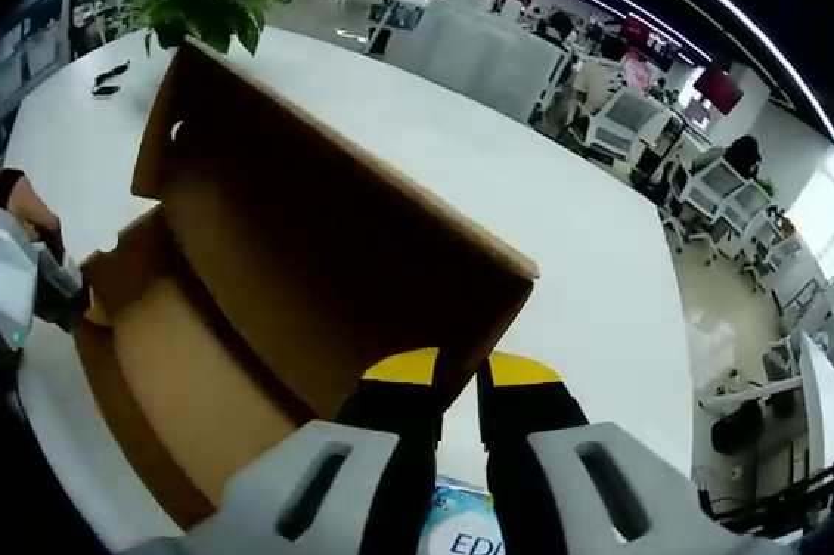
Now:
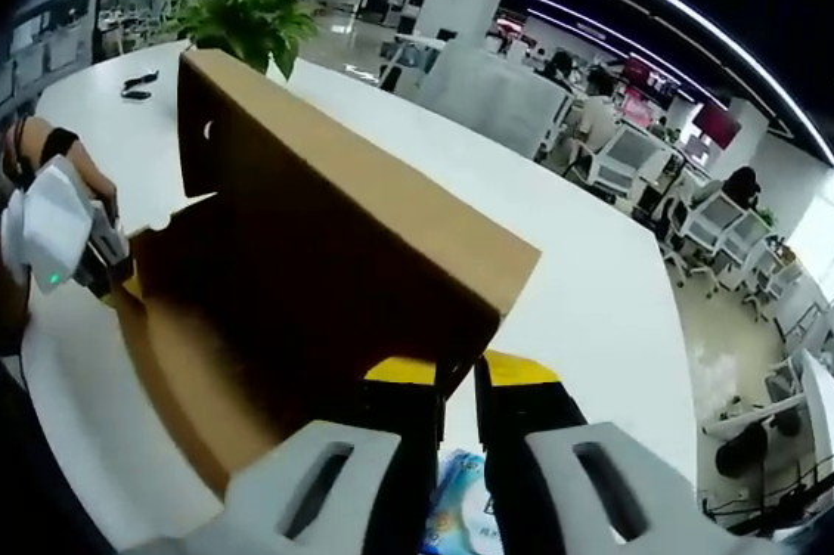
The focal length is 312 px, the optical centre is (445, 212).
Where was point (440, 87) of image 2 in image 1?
[430, 49]
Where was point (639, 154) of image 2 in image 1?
[639, 116]
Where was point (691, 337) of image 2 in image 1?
[689, 303]
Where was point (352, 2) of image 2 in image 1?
out of view
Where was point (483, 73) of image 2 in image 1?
[475, 33]
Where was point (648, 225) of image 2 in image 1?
[647, 189]
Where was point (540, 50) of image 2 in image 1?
[536, 9]
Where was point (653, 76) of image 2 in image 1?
[652, 37]
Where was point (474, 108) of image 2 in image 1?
[466, 70]
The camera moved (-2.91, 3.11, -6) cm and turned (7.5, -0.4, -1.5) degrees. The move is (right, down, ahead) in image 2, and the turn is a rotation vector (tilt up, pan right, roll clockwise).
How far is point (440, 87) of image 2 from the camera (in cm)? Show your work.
Match in image 1: (430, 49)
Lens distortion: too large to triangulate
Depth by eye ≈ 102.2 cm
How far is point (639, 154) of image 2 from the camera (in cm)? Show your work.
Match in image 1: (639, 116)
Lens distortion: too large to triangulate
Depth by eye ≈ 213.5 cm
